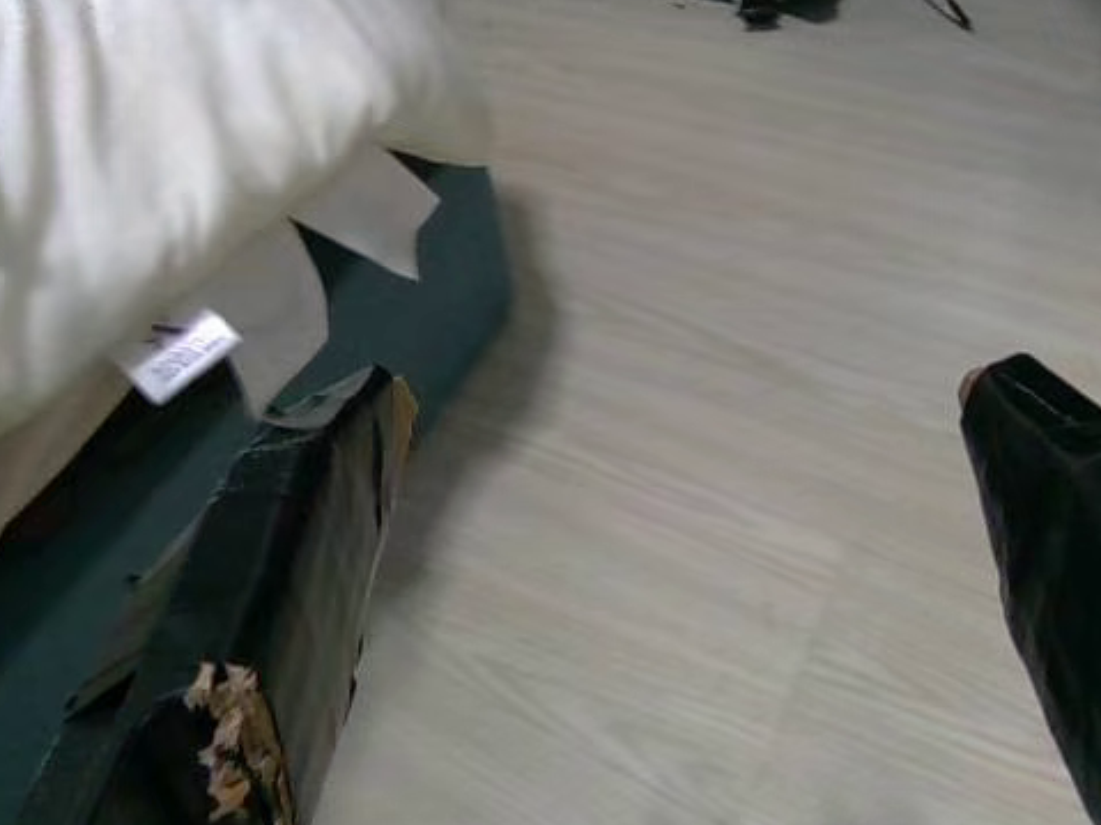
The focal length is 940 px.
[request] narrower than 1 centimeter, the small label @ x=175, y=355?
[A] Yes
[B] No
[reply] B
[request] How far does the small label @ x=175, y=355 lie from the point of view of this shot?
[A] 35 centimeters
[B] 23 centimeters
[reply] A
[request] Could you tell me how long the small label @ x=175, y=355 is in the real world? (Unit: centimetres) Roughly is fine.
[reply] 4 centimeters
